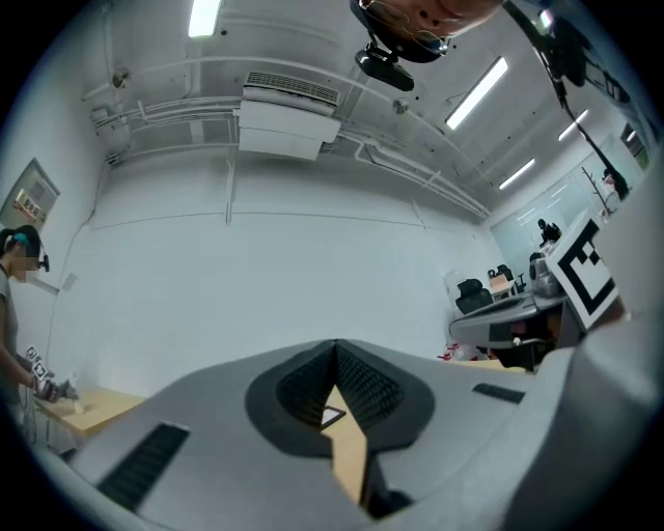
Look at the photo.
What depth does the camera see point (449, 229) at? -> 1.78 m
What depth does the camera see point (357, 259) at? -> 0.98 m
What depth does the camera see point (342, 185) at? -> 1.22 m
